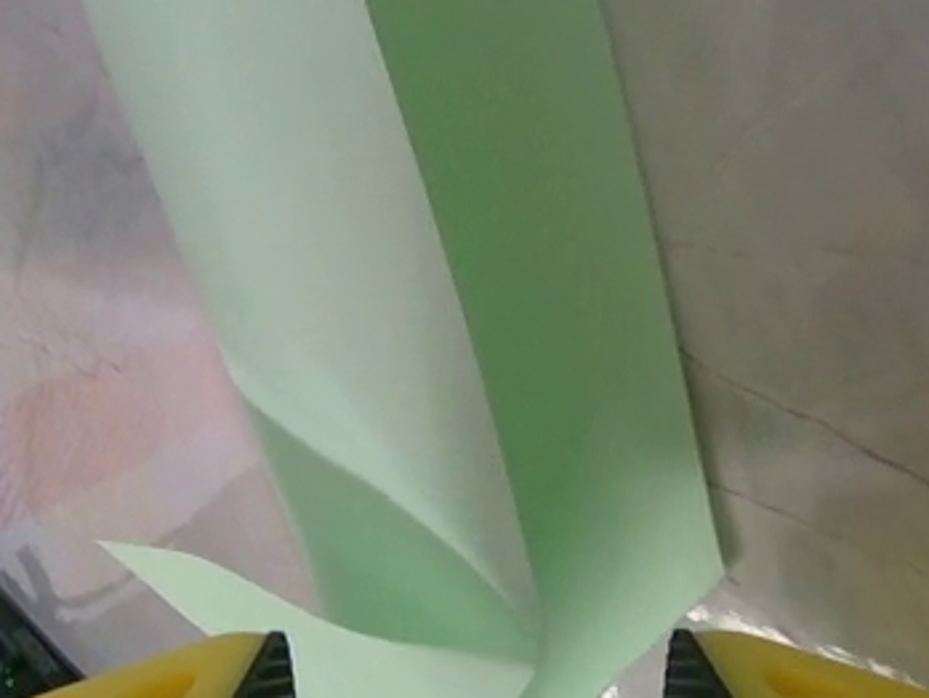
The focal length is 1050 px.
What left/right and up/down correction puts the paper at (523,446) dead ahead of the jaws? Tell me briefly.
Approximately 4 mm to the right and 19 mm up.
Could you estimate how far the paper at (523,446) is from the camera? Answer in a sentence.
It's about 93 mm away.
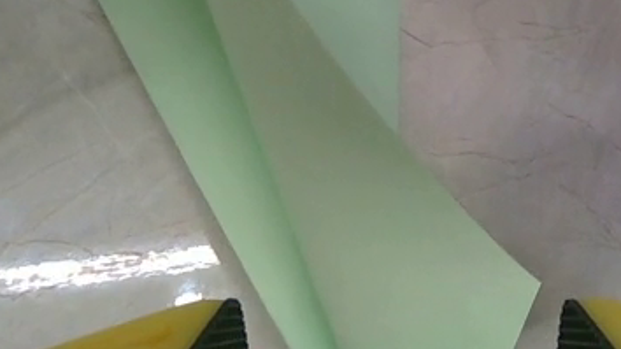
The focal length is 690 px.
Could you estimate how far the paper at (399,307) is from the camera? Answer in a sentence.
It's about 147 mm away.
